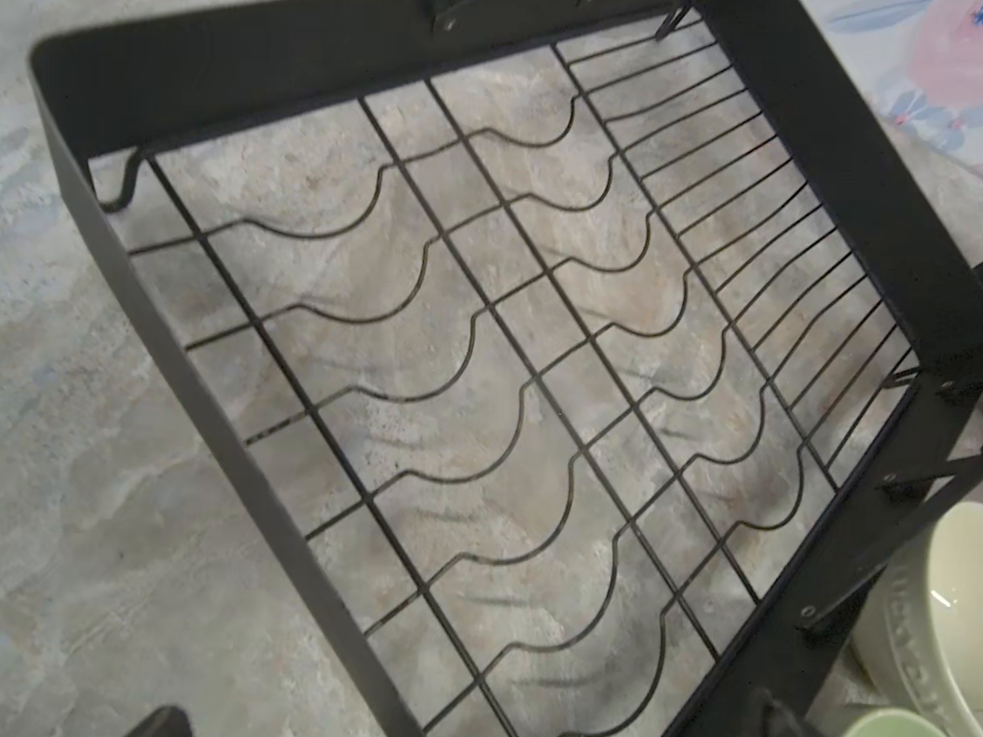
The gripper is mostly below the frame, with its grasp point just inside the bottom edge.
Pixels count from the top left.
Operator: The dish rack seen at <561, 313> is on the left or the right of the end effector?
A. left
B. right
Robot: B. right
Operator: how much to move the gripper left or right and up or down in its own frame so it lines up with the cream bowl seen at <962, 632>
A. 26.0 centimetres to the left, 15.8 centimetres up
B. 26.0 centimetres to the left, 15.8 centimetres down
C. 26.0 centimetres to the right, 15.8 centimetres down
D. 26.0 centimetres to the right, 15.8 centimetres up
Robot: C. 26.0 centimetres to the right, 15.8 centimetres down
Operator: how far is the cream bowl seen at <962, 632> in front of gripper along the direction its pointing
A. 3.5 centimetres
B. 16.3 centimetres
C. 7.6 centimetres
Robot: B. 16.3 centimetres
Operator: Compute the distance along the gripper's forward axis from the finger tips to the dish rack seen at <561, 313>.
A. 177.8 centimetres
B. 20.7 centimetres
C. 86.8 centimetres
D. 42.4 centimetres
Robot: B. 20.7 centimetres
